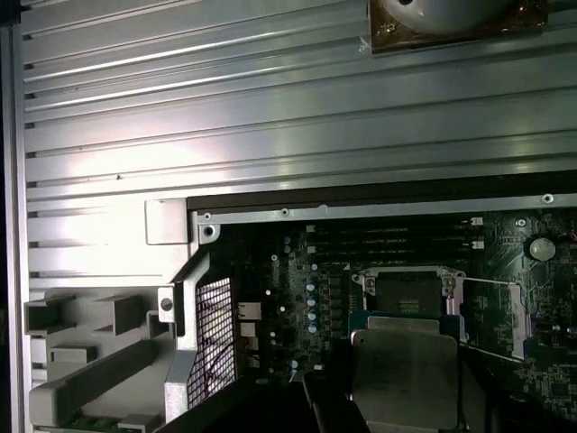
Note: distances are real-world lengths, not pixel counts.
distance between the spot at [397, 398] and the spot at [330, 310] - 22.7 cm
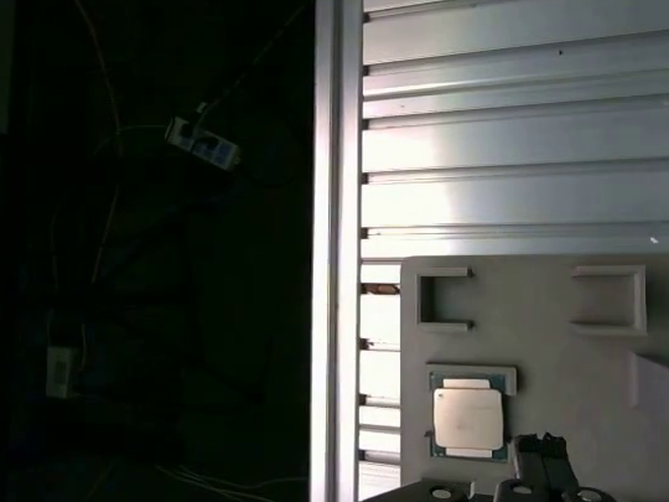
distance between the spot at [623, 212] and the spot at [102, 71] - 148.5 cm
